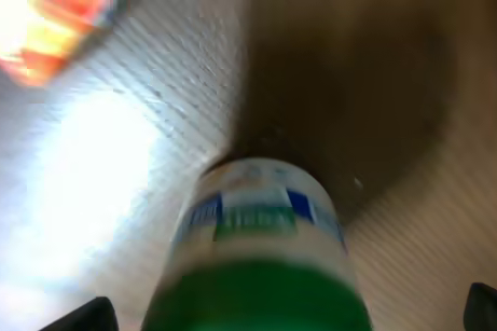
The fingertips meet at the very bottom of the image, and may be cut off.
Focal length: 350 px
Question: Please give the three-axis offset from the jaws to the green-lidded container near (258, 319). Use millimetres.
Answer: 5 mm left; 18 mm up; 18 mm back

